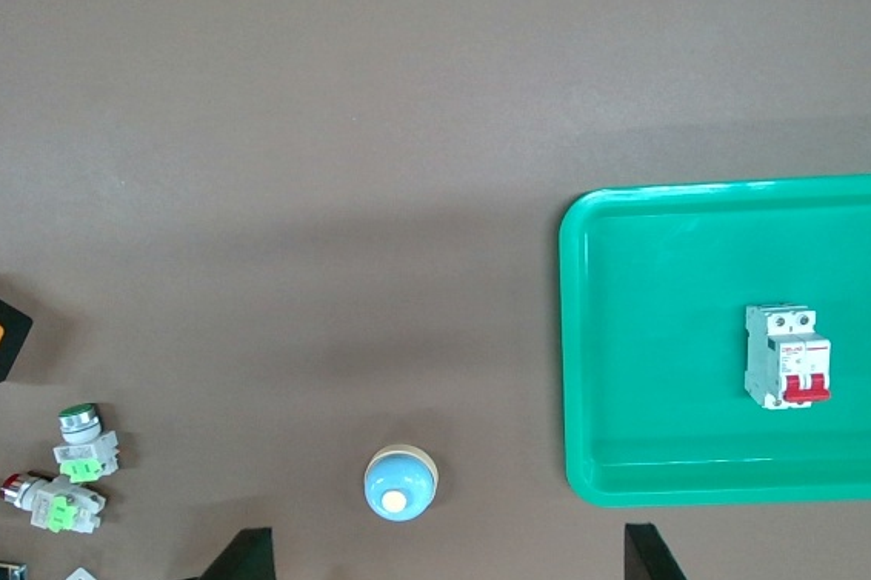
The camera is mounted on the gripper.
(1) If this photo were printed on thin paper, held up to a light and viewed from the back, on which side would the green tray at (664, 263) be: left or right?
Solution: left
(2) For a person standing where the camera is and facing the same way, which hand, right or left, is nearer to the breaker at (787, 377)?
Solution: right
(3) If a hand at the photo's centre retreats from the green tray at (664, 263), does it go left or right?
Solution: left
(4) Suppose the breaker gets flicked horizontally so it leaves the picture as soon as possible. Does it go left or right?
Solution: right
